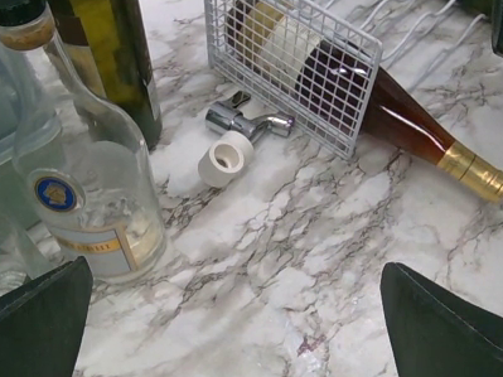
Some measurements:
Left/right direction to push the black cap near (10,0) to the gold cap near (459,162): right.
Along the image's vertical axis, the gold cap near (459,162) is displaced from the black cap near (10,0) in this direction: down.
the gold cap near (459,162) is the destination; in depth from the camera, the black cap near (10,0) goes farther
